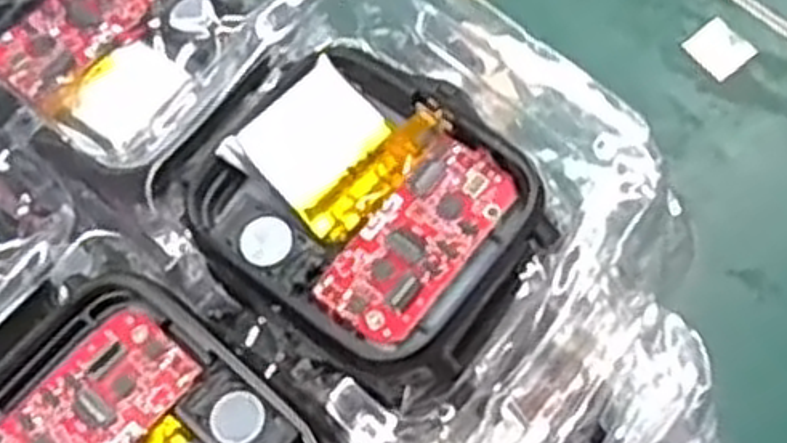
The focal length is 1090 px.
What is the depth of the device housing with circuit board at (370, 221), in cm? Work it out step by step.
Endpoints: (219, 108), (502, 311)
True size: about 4.8 cm
Apparent size = sqrt((502 - 219)^2 + (311 - 108)^2) = 348 px
Distance = focal length * true size / apparent size = 1090 * 4.8 / 348 = 15.0 cm
